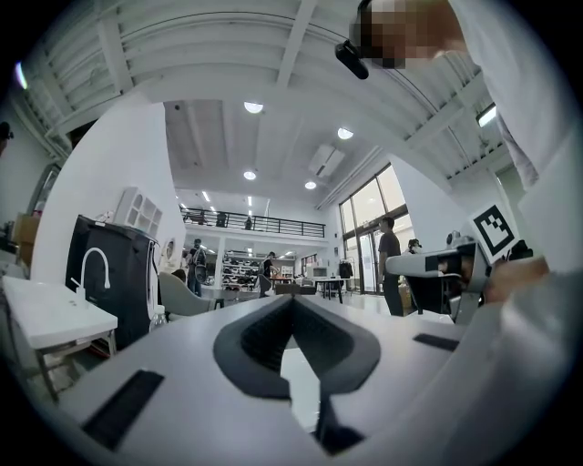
Estimate the real-world distance between the surface at (333,259) and the surface at (219,243). Measure in m.
Answer: My estimate is 5.01 m.
Guess how far the surface at (173,248) is from the lens. Measure in m.
Answer: 2.88 m.
For this photo, is the surface at (406,187) or the surface at (333,259) closer to the camera?
Answer: It's the surface at (406,187).
The surface at (215,215) from the surface at (406,187), distance (m)?
Answer: The distance is about 7.15 m.
Let me know the depth of the surface at (219,243). Measure in m.
Answer: 5.25 m, roughly.
Let me know the depth of the surface at (365,142). Measure in m.
Answer: Roughly 4.22 m.
Where along the depth axis is the surface at (215,215), counting from the camera (m)?
Answer: 5.68 m, roughly.
Distance between the surface at (173,248) and the surface at (365,142) please
Measure in m.
Answer: Best guess: 7.01 m.
